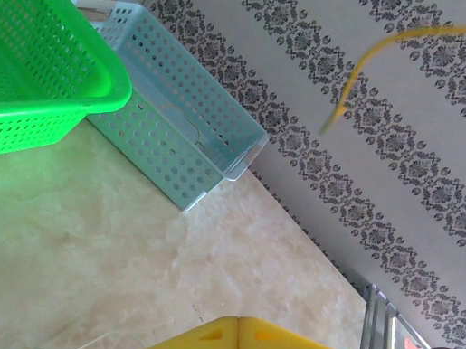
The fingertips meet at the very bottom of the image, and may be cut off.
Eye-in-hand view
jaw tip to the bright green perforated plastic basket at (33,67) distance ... 410 millimeters.
